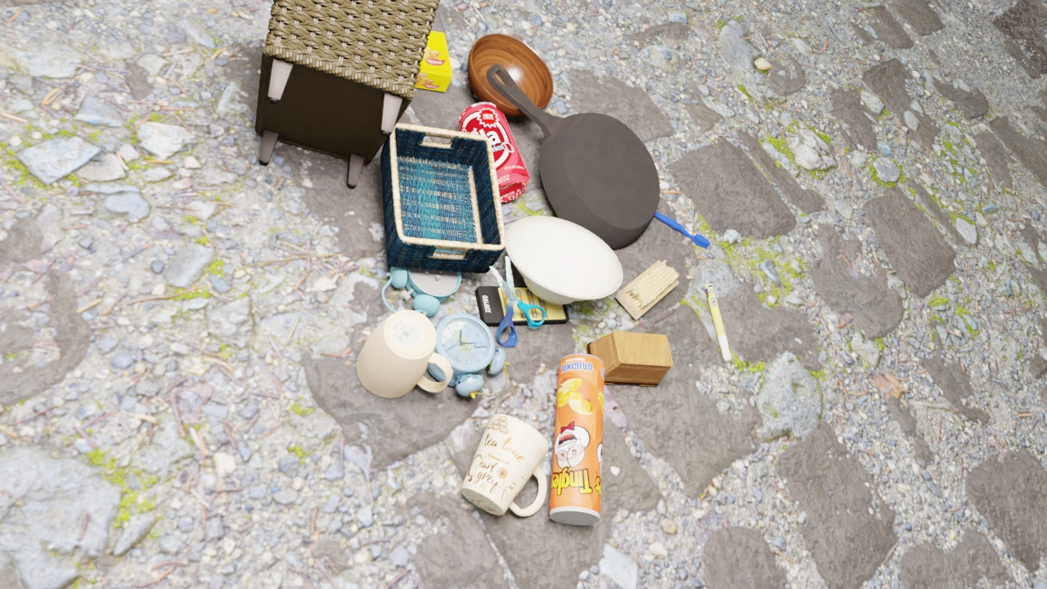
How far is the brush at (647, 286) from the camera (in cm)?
115.5
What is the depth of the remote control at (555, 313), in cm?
105.8
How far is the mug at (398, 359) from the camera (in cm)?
90.0
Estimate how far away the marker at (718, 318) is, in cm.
119.5
